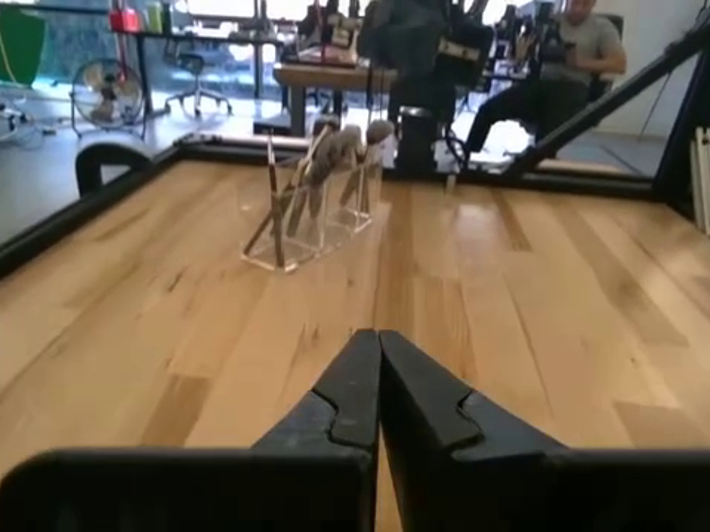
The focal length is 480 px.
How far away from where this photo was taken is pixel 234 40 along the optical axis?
356.5 centimetres

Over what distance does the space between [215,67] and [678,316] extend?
4377 mm

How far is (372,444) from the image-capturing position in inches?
2.37

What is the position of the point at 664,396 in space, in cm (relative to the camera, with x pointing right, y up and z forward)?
(21.4, -9.1, 33.7)

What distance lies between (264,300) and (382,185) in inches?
13.48

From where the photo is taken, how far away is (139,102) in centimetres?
406.9

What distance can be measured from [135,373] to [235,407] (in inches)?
3.09

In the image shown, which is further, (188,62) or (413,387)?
(188,62)

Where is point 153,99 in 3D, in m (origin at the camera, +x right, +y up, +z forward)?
(-1.840, 1.514, 4.283)

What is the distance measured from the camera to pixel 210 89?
422.8 cm

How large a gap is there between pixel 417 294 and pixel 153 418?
0.242 metres

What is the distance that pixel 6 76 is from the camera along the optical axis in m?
4.104

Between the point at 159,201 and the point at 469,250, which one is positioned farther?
the point at 159,201

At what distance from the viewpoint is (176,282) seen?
0.422 meters

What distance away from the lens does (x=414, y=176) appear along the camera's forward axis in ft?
2.370

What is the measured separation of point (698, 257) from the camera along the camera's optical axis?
547mm

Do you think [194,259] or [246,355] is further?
[194,259]

